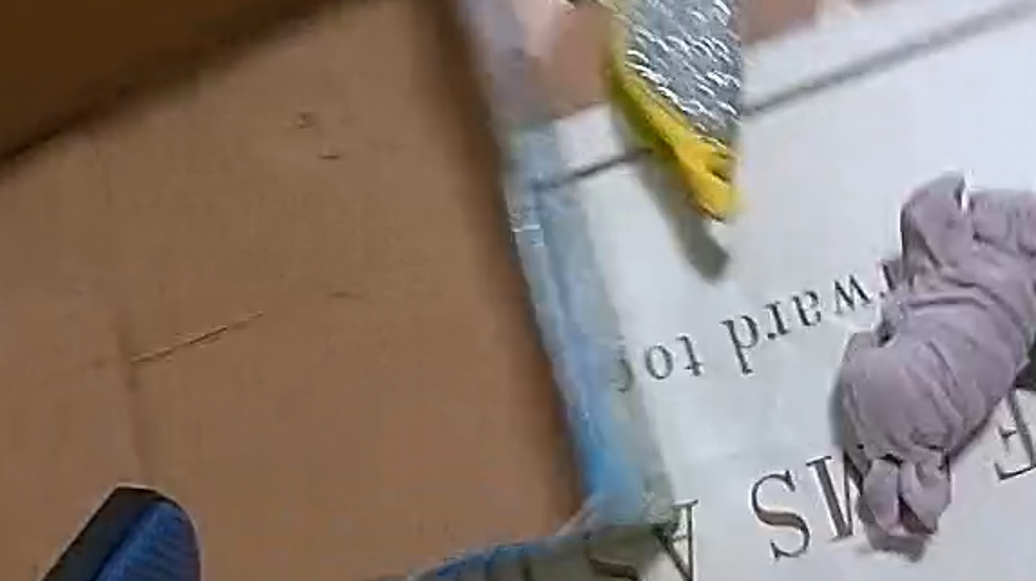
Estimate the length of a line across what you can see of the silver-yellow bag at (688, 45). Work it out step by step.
Actual span: about 4.6 cm
Edge pixels: (609, 45), (741, 45)
Span in the image = 741 - 609 = 132 px
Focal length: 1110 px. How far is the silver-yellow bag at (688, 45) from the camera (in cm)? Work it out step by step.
Distance = focal length * actual span / span in the image = 1110 * 4.6 / 132 = 38.7 cm
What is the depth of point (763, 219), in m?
0.381
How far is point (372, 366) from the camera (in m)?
0.390
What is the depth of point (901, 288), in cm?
35.1
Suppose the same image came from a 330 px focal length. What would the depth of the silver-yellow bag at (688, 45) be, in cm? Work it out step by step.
Distance = focal length * actual span / span in the image = 330 * 4.6 / 132 = 11.5 cm
